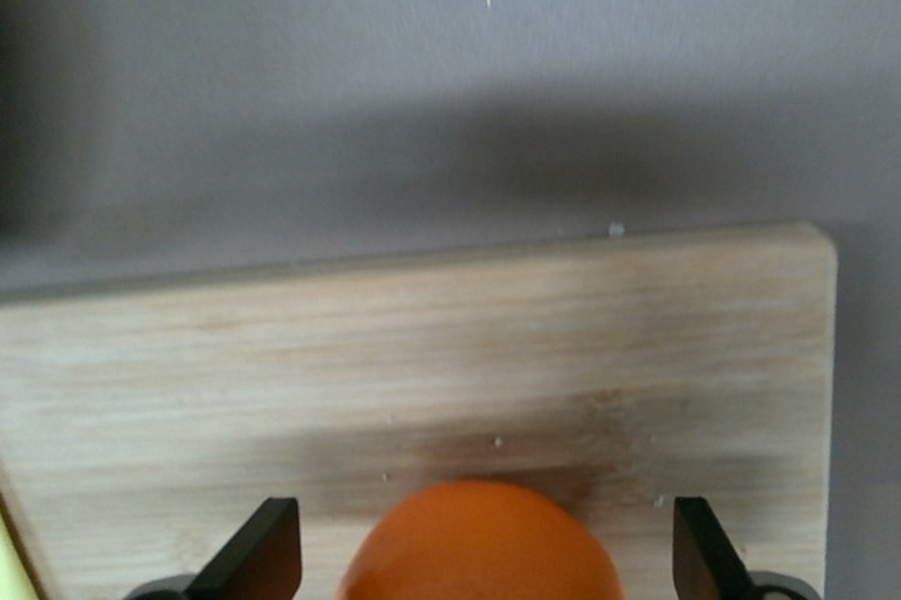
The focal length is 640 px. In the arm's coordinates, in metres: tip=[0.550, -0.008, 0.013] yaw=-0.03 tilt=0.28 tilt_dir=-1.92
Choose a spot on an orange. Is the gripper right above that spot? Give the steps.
Orange: at (478, 568)
Spot straight below the gripper: (498, 463)
Gap right in the picture ≈ 0.003 m
Gap up in the picture ≈ 0.012 m, after correcting for the viewing angle (in raw pixels, the point is below the landing spot)
Picture right, in the arm's axes = (cos(yaw), sin(yaw)) = (cos(-0.03), sin(-0.03)) = (1.000, -0.030)
Picture up, in the arm's axes = (-sin(yaw), cos(yaw)) = (0.030, 1.000)
Move = gap right × picture right + gap up × picture up = 0.003 × (1.000, -0.030) + 0.012 × (0.030, 1.000) = (0.003, 0.012) m
Target = tip + move = (0.550, -0.008) + (0.003, 0.012) = (0.553, 0.004) m
Distance to move = √(0.003² + 0.012²) = 0.012 m
Lined up (within 0.02 m)? 0.012 < 0.02, so yes
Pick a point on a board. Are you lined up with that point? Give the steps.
Board: at (623, 375)
Spot straight below the gripper: (498, 463)
Gap right in the picture ≈ 0.034 m
Gap up in the picture ≈ 0.036 m
Picture right, in the arm's axes = (cos(yaw), sin(yaw)) = (cos(-0.03), sin(-0.03)) = (1.000, -0.030)
Picture up, in the arm's axes = (-sin(yaw), cos(yaw)) = (0.030, 1.000)
Move = gap right × picture right + gap up × picture up = 0.034 × (1.000, -0.030) + 0.036 × (0.030, 1.000) = (0.035, 0.035) m
Target = tip + move = (0.550, -0.008) + (0.035, 0.035) = (0.585, 0.027) m
Distance to move = √(0.035² + 0.035²) = 0.049 m
Lined up (within 0.02 m)? 0.049 ≥ 0.02, so no
